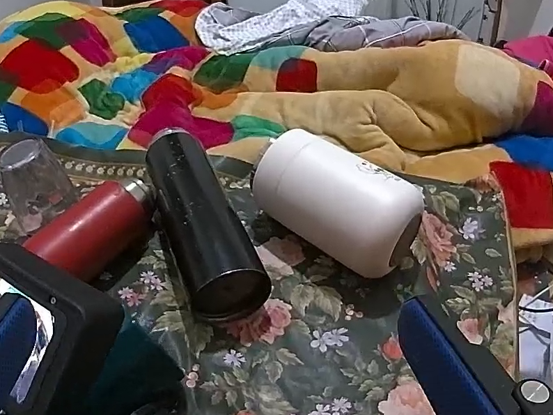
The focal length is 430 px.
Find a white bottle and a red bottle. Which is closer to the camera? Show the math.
White bottle: at (345, 204), depth ≈ 31.3 cm
Red bottle: at (108, 219), depth ≈ 35.4 cm
Comparison: 31.3 < 35.4
Closer: white bottle
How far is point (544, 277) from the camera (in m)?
0.495
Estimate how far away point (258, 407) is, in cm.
26.4
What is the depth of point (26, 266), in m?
0.175
